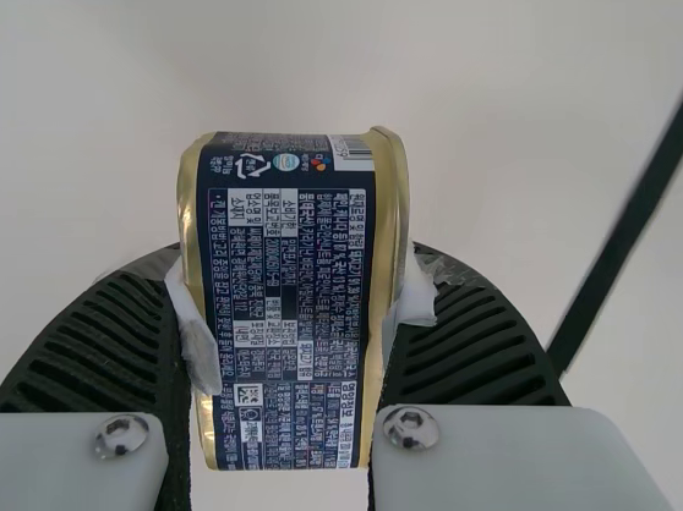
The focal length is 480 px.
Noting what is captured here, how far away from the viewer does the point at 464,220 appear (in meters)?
0.272

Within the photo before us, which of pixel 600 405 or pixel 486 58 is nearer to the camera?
pixel 486 58

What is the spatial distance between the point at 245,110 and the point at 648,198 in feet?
0.786

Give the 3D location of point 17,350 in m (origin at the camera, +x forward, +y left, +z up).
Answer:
(0.244, 0.168, -0.049)

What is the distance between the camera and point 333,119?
256 mm

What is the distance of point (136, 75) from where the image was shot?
0.240 meters

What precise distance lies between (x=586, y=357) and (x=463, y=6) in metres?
0.216

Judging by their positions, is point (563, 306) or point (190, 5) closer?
point (190, 5)

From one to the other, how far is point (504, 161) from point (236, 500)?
0.800 feet

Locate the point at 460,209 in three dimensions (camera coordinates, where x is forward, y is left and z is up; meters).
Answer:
(0.271, -0.067, 0.026)

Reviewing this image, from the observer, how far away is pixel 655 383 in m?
0.301

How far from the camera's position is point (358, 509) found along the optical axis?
0.280 meters

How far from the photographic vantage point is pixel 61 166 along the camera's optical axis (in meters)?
0.239

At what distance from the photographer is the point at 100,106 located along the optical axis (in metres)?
0.239

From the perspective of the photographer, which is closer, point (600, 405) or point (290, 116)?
point (290, 116)

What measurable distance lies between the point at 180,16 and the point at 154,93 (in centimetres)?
4.1

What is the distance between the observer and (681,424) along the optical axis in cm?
30.6
